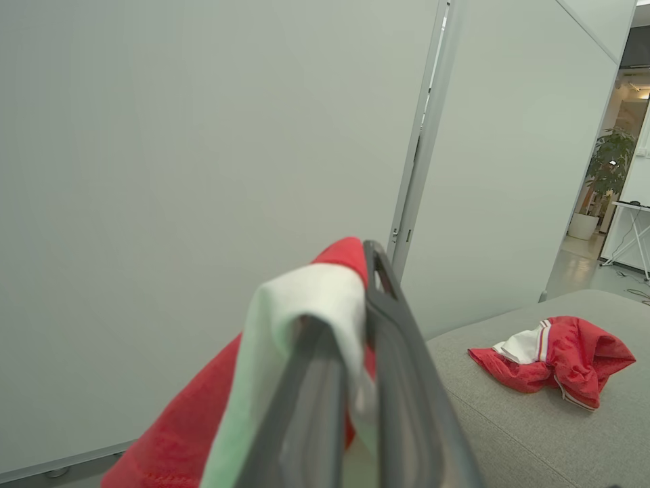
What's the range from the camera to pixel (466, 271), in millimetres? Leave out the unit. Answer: 1044
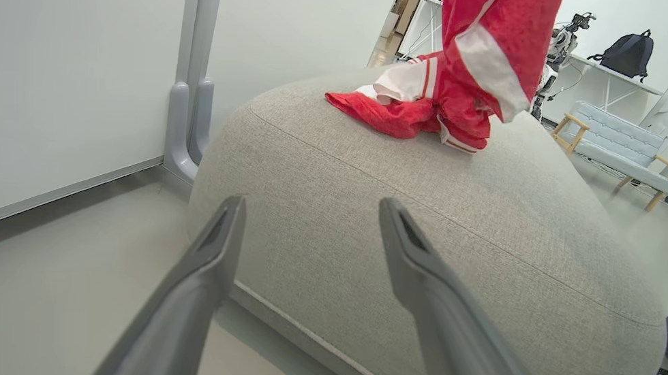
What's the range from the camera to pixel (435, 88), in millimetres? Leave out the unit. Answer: 393
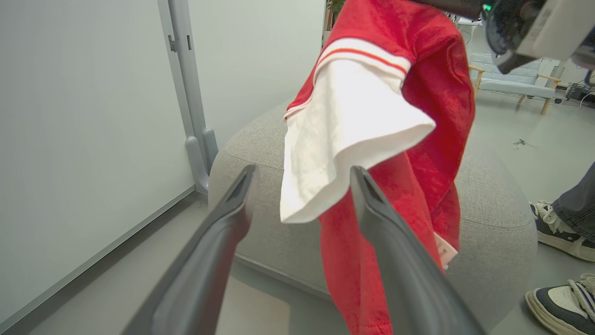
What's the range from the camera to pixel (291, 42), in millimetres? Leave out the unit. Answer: 1035
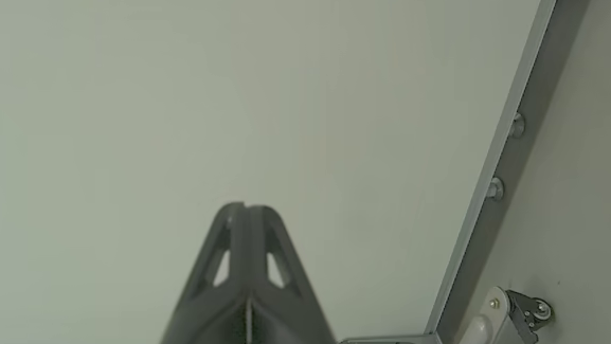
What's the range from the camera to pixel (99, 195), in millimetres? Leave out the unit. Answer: 670
